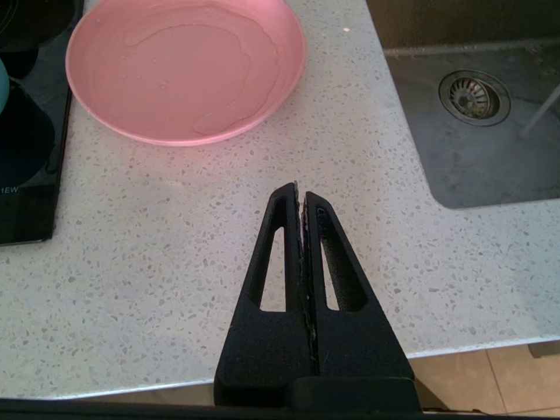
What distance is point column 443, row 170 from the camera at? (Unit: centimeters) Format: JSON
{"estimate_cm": 58.5}

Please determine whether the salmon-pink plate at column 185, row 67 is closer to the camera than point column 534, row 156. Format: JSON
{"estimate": true}

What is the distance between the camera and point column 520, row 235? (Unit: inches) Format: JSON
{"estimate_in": 11.8}

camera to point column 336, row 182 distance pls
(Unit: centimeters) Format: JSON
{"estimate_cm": 31.0}

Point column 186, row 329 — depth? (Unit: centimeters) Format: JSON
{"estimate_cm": 25.3}

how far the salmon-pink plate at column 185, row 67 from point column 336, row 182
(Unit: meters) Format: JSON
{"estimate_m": 0.178}

